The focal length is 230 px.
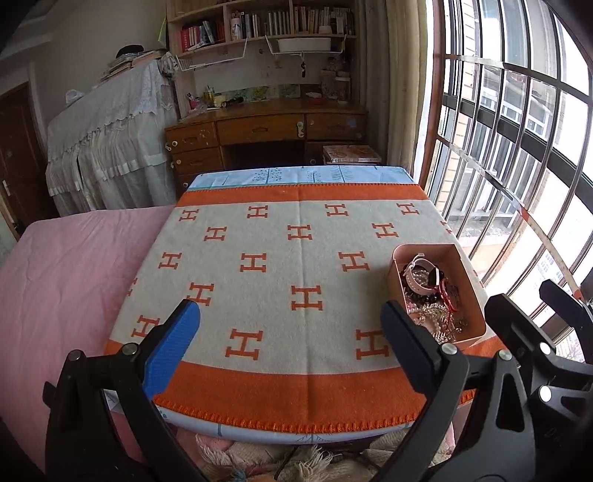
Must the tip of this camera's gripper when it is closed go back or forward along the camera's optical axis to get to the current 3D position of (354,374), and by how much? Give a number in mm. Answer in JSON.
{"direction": "forward", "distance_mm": 123}

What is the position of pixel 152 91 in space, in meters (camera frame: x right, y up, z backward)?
(-0.965, 0.989, -1.143)

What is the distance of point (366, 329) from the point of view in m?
0.303

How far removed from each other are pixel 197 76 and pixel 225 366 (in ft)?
6.910

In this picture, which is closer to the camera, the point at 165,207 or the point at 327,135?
the point at 165,207

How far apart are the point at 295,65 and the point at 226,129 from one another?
3.020 ft

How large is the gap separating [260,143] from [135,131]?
88.7cm

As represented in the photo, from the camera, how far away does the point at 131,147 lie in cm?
118.2

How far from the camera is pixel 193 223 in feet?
1.708

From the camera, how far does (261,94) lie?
66.63 inches

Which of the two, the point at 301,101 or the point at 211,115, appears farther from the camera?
the point at 301,101

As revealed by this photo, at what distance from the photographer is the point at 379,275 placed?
0.376m

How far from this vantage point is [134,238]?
0.686 m

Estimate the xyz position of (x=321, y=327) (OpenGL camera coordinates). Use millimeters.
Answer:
(45, -139, -314)

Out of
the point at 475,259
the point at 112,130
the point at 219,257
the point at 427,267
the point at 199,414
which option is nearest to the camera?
the point at 199,414

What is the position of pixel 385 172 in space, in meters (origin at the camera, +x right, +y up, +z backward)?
(0.306, 0.197, -0.672)

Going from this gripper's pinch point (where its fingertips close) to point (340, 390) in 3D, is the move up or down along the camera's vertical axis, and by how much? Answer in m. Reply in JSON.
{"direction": "down", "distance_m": 0.169}

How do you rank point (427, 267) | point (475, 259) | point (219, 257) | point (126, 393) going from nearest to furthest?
point (126, 393) → point (427, 267) → point (219, 257) → point (475, 259)

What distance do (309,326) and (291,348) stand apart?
0.043m

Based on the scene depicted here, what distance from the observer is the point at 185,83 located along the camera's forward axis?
4.537ft

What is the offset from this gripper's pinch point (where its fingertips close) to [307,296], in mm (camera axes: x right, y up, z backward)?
(27, -67, -227)

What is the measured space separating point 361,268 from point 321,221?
0.489 ft

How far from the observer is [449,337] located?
263 mm

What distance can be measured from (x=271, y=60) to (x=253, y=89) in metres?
0.303

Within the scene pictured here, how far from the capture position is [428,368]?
0.061m

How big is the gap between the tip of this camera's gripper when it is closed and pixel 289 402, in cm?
20.7
